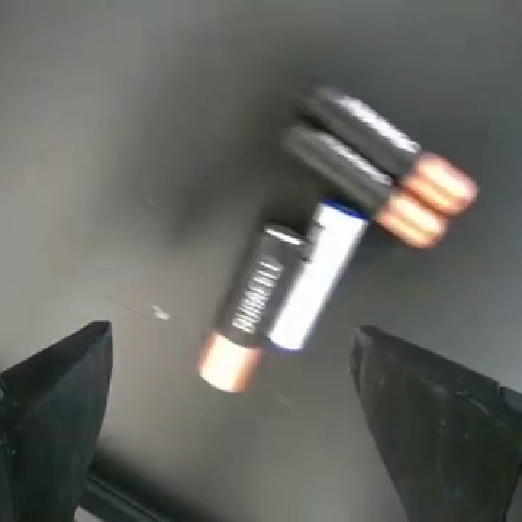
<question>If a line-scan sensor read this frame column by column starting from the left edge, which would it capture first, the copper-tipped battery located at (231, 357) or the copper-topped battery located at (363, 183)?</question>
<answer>the copper-tipped battery</answer>
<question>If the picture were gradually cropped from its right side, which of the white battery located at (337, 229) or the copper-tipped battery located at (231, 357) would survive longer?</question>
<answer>the copper-tipped battery</answer>
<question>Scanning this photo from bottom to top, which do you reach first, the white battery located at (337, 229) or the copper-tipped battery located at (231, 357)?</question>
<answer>the copper-tipped battery</answer>
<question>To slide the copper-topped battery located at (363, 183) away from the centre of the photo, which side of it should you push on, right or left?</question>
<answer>left</answer>
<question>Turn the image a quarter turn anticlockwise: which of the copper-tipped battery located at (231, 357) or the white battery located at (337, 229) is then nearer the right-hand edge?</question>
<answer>the copper-tipped battery</answer>
